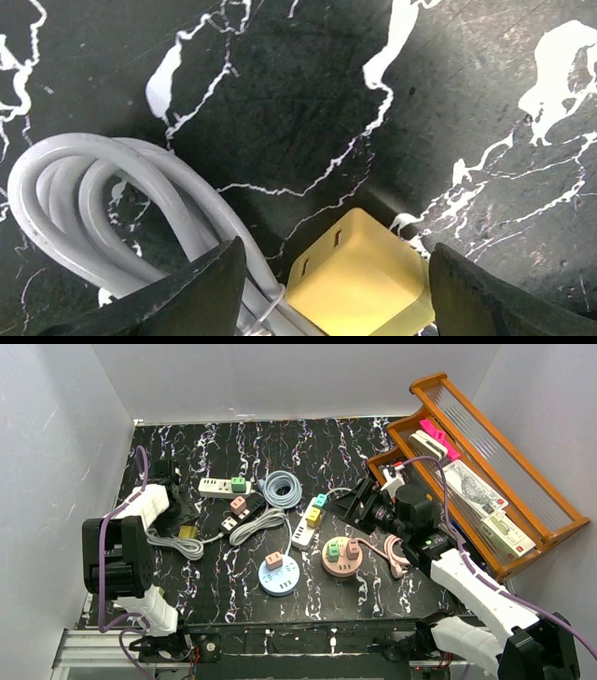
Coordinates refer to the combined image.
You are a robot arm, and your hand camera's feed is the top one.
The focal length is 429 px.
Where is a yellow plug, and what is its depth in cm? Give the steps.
Pixel: (360, 282)
Endpoints: (310, 244), (420, 329)
Span in pixels = √((420 - 310)² + (329 - 244)²) = 139 px
True span ≈ 4.9 cm
Distance = focal length × true span / span in pixels = 429 × 4.9 / 139 = 15.1 cm
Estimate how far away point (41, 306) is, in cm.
19.1
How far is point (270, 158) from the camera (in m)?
0.153
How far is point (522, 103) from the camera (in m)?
0.140
